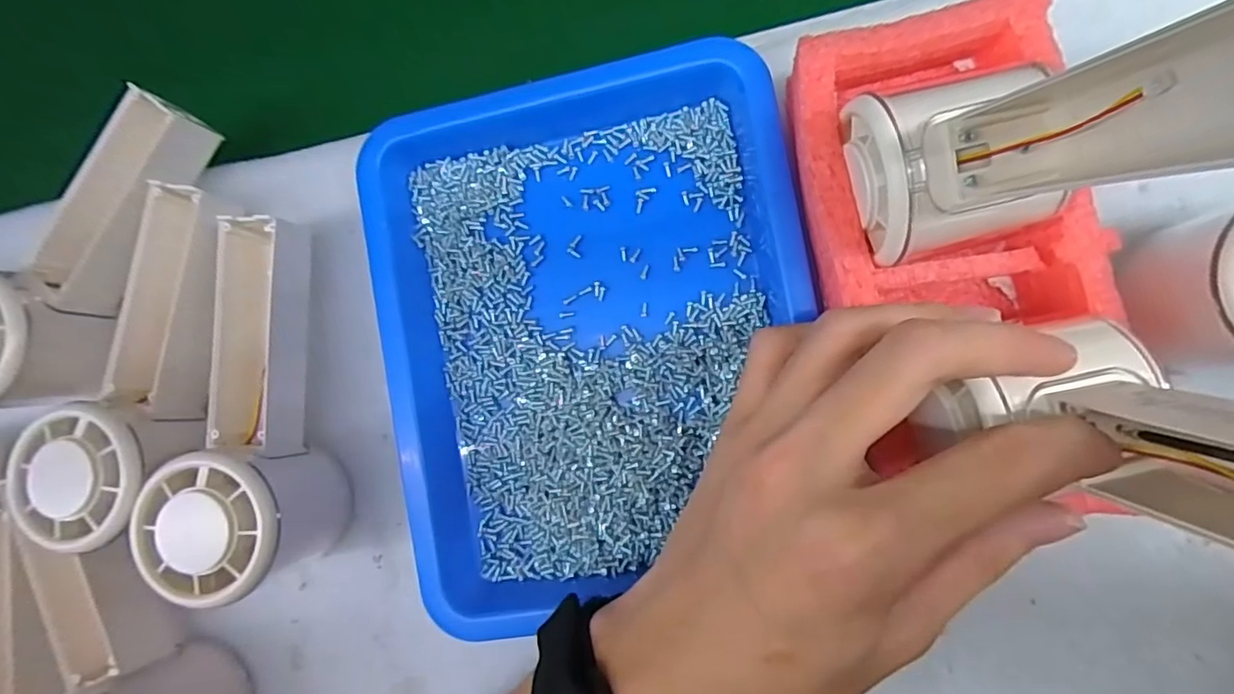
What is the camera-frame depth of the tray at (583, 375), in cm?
24.7
